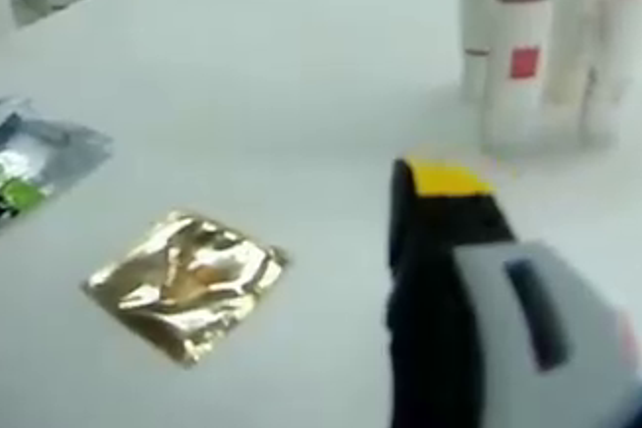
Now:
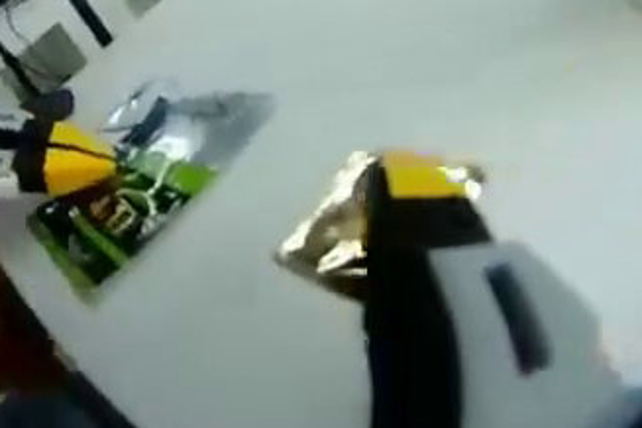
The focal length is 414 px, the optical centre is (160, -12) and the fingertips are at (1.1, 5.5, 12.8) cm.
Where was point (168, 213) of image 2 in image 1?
out of view
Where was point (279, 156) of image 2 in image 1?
[106, 196]
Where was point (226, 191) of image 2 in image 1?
[51, 216]
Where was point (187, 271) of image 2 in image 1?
[3, 279]
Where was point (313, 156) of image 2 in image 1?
[135, 204]
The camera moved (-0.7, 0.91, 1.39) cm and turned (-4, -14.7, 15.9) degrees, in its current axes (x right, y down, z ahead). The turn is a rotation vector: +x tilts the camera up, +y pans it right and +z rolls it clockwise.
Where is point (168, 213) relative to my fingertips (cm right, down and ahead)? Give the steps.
Same point in image 1: out of view, so can't triangulate
Depth ≈ 19.1 cm
Right of the camera ≈ 0.4 cm
Down from the camera ≈ 11.6 cm
From the fingertips = (right, down, depth) − fingertips = (0.4, 11.6, 19.1) − (1.1, 5.5, 12.8) = (-0.7, 6.1, 6.3) cm
Would the fingertips close on that exact spot? no
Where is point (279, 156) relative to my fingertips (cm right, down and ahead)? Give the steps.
Same point in image 1: (106, 196)
Lens distortion: too large to triangulate
Depth ≈ 18.8 cm
Right of the camera ≈ 5.9 cm
Down from the camera ≈ 8.3 cm
From the fingertips = (right, down, depth) − fingertips = (5.9, 8.3, 18.8) − (1.1, 5.5, 12.8) = (4.8, 2.8, 6.0) cm
Would the fingertips close on that exact spot? no
